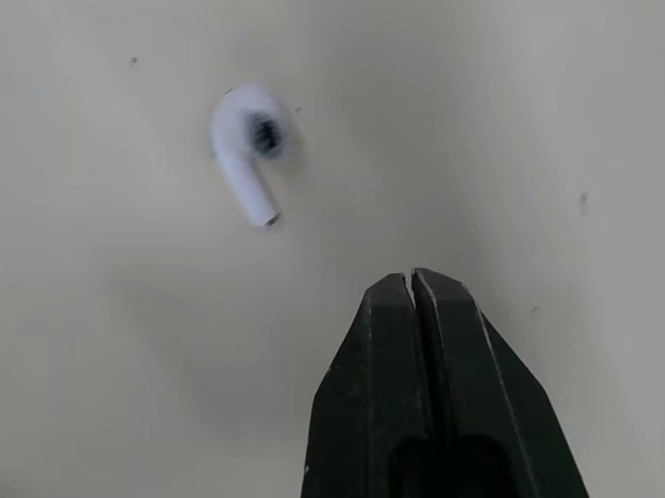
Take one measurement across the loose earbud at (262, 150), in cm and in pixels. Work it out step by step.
True size ≈ 1.8 cm
Opposite edges: (222, 171), (292, 136)
Size in the image = √((292 - 222)² + (171 - 136)²) = 78 px
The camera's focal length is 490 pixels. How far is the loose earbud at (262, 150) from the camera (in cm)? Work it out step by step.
Distance from the camera = focal length × true size / size in the image = 490 × 1.8 / 78 = 11.3 cm
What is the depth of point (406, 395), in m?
0.06
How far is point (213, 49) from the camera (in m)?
0.10
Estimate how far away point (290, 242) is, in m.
0.12
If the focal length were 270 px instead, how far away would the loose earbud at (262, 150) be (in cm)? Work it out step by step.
Distance from the camera = focal length × true size / size in the image = 270 × 1.8 / 78 = 6.2 cm
